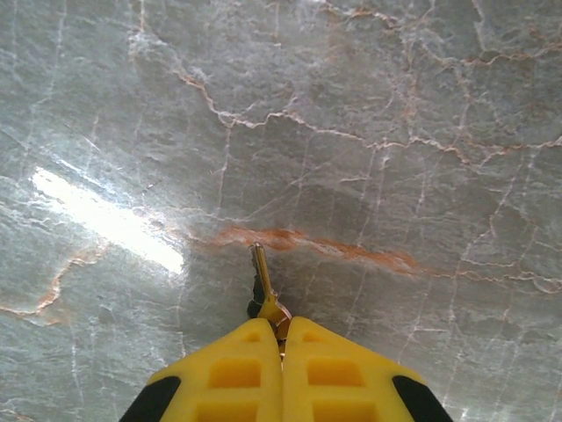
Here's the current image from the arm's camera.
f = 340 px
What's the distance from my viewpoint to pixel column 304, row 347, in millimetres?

About 75 mm.

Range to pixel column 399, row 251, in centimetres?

Approximately 9.1 cm.

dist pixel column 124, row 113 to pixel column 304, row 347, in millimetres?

Roughly 68 mm.

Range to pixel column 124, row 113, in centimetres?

8.1 cm, roughly.

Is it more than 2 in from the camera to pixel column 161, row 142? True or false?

True.

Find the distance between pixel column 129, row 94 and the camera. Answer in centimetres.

Maybe 8.0 cm.

